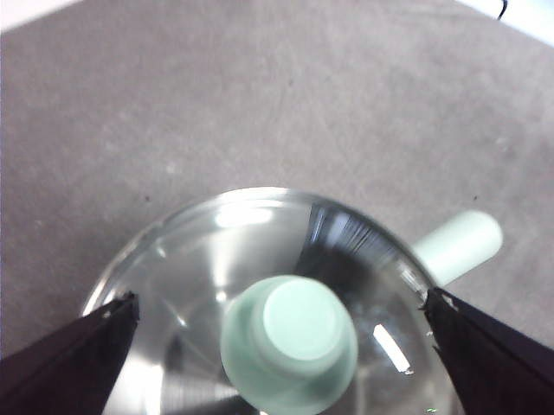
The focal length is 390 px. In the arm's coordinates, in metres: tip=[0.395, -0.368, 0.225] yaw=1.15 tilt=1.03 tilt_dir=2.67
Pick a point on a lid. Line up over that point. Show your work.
Lid: at (199, 257)
Spot straight below the gripper: (286, 305)
Offset right in the picture: about -0.035 m
Offset up in the picture: about 0.037 m
Picture right, in the arm's axes = (cos(yaw), sin(yaw)) = (cos(1.15), sin(1.15)) = (0.408, 0.913)
Picture up, in the arm's axes = (-sin(yaw), cos(yaw)) = (-0.913, 0.408)
Move = offset right * picture right + offset up * picture up = -0.035 * (0.408, 0.913) + 0.037 * (-0.913, 0.408) = (-0.048, -0.017) m
New position = tip + move = (0.395, -0.368) + (-0.048, -0.017) = (0.347, -0.385) m
Length of the move = sqrt((-0.048)^2 + (-0.017)^2) = 0.051 m
Lined up before moving (within 0.02 m)? 0.051 >= 0.02, so no
